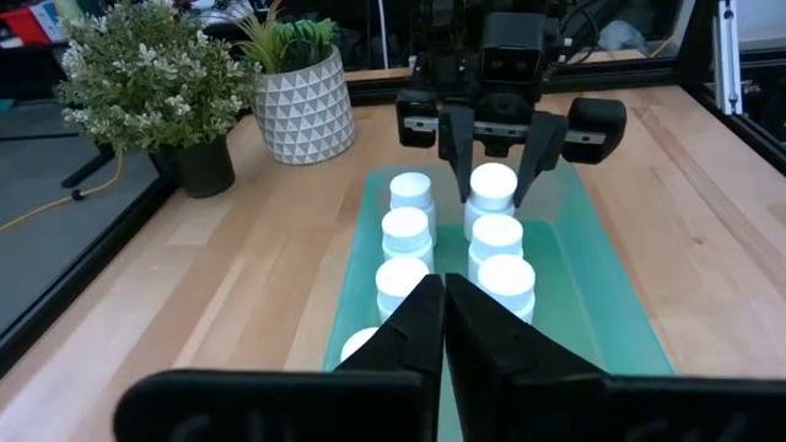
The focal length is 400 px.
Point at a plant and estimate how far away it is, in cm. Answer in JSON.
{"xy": [156, 90], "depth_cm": 39.3}
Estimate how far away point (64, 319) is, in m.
0.372
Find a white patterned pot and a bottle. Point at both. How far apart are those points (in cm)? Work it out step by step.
White patterned pot: at (301, 106), depth ≈ 49.6 cm
Bottle: at (493, 178), depth ≈ 31.3 cm
Offset in the image plane ≈ 22.5 cm
Depth offset = 49.6 − 31.3 = 18.3 cm
Distance = √(offset in the image plane² + depth offset²) = √(22.5² + 18.3²) = 29.0 cm
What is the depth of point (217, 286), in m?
0.385
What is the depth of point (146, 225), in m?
0.480
